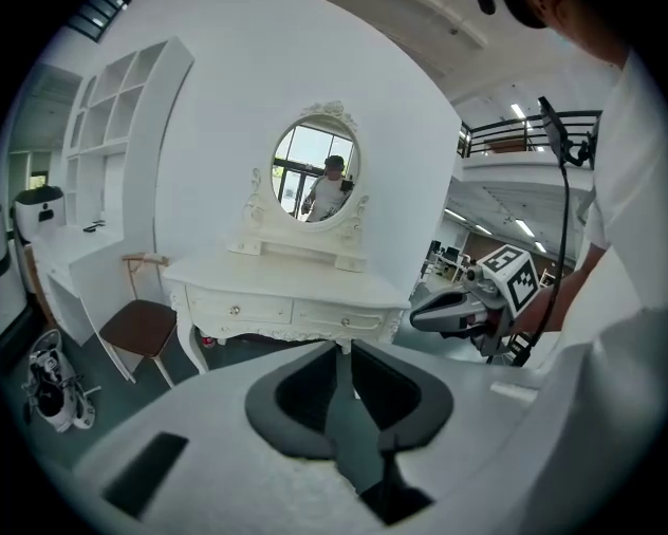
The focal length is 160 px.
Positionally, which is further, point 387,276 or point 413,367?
point 387,276

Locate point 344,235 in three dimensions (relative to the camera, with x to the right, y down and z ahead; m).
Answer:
(0.059, -0.192, 0.934)

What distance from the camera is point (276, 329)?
607 millimetres

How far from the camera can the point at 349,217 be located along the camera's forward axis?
2.962ft

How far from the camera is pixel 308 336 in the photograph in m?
0.647

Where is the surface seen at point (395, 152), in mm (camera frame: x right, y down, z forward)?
(373, -700, 809)

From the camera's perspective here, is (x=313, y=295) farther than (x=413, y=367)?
Yes

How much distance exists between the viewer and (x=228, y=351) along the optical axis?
1.006 m

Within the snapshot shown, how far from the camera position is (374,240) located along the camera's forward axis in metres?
0.995

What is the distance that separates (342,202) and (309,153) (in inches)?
13.77

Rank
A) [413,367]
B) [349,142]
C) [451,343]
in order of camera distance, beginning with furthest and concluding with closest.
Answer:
[451,343], [349,142], [413,367]

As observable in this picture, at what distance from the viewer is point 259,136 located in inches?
26.66

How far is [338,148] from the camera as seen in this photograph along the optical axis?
31.57 inches

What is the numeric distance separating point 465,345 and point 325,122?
2.731 m

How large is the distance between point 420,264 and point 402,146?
2.831 feet

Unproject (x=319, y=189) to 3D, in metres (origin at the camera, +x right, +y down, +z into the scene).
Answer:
(-0.085, -0.459, 0.884)

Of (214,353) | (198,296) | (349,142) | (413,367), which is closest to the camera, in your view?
(413,367)

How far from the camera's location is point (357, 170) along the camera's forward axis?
2.705ft

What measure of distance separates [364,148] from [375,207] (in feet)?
1.162

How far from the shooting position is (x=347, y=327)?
26.18 inches

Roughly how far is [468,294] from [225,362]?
1377 mm

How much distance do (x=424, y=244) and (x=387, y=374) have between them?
4.146ft
